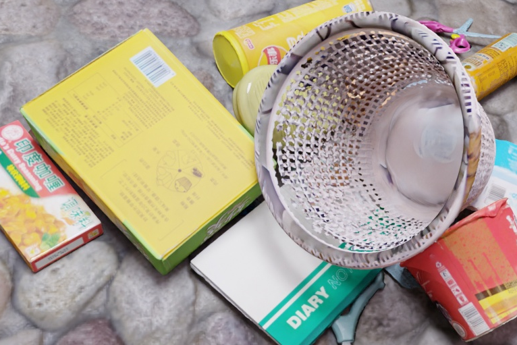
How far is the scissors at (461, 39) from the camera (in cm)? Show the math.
Edges: (419, 21), (500, 37)
Real size across the line of sight: about 12.0 cm
Size in the image = sqrt((500 - 419)^2 + (37 - 21)^2) = 83 px
Focal length: about 620 px
Depth = focal length * real size / size in the image = 620 * 12.0 / 83 = 89.6 cm
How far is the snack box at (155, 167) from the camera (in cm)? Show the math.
Edges: (80, 68), (227, 223)
Real size across the line of sight: about 22.3 cm
Size in the image = sqrt((227 - 80)^2 + (223 - 68)^2) = 214 px
Depth = focal length * real size / size in the image = 620 * 22.3 / 214 = 64.6 cm
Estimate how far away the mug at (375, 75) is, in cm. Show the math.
Edges: (360, 29), (360, 135)
Real size across the line of sight: about 13.5 cm
Size in the image = 135 - 29 = 106 px
Depth = focal length * real size / size in the image = 620 * 13.5 / 106 = 79.0 cm
